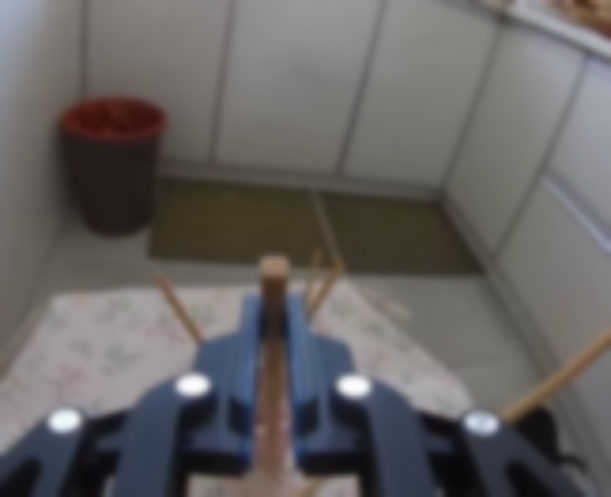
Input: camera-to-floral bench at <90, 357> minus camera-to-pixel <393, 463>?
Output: by 38.0 centimeters
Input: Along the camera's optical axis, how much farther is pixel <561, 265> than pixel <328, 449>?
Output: Close to 79.3 centimeters.
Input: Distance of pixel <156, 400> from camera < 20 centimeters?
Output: Yes
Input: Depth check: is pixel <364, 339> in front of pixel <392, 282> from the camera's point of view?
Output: Yes
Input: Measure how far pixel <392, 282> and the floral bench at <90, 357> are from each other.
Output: Somewhere around 81.4 centimeters.
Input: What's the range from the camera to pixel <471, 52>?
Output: Its depth is about 107.4 centimeters.
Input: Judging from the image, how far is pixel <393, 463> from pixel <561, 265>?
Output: Best guess: 100.5 centimeters.
